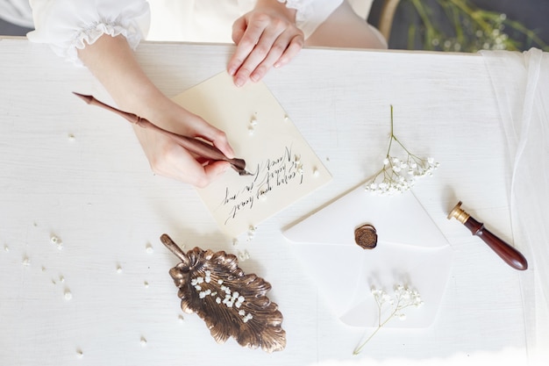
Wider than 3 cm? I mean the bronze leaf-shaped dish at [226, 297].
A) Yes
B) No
A

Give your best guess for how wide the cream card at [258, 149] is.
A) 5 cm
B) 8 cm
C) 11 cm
C

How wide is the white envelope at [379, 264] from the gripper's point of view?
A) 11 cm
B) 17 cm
B

